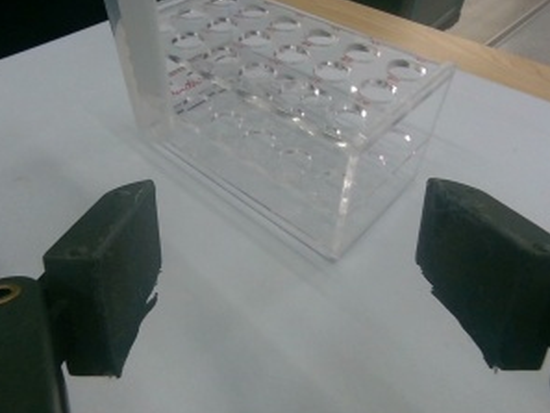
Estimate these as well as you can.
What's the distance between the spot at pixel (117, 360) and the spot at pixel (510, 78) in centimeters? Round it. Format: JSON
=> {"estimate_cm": 39}
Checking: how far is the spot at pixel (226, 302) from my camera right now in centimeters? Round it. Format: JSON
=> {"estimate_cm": 18}
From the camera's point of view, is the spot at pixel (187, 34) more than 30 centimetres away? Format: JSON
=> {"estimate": false}
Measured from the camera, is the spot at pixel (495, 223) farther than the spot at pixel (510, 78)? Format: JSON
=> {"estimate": false}
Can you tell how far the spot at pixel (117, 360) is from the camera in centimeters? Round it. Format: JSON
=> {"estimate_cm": 7}
